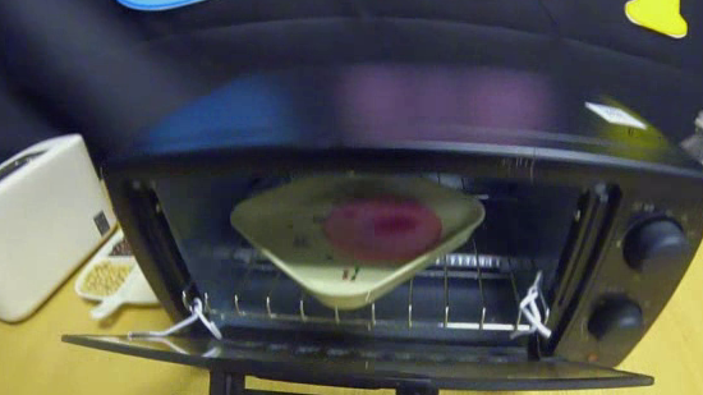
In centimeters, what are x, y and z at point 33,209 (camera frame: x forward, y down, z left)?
(37.6, -1.0, 35.7)

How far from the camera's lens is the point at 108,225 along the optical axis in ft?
1.61

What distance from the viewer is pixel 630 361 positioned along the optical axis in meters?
0.26

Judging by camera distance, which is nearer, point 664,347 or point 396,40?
point 664,347

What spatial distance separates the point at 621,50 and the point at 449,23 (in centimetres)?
34.1

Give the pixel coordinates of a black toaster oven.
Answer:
(634, 194)

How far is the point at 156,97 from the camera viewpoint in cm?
70.3

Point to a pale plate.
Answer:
[354,238]

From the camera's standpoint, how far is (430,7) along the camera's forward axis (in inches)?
25.39

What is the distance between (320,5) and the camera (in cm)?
64.9

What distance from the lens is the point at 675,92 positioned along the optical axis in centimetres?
66.4

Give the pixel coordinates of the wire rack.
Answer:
[410,315]

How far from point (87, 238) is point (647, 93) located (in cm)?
99.6

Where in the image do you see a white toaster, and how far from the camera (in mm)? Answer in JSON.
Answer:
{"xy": [21, 225], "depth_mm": 361}

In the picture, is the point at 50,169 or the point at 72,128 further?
the point at 72,128

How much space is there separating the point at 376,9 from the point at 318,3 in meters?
0.10

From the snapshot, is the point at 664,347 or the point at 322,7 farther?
the point at 322,7

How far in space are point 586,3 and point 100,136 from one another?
95.0 centimetres

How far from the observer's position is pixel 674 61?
633 mm

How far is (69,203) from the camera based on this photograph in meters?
0.43

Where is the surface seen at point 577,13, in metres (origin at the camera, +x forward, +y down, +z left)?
(0.621, -0.419, -0.395)
